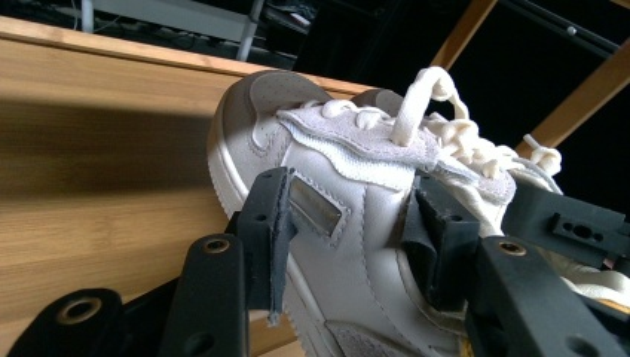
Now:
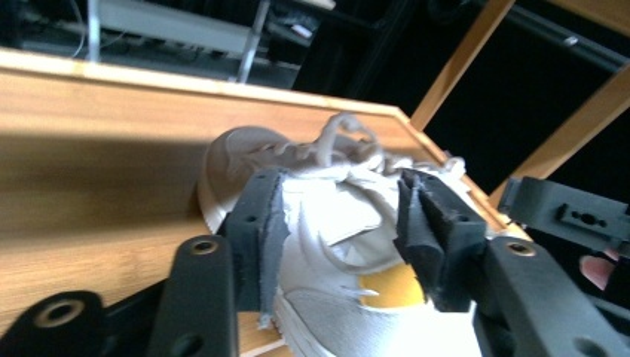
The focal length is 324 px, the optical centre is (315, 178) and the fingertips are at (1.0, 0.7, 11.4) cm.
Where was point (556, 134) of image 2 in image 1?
[556, 112]
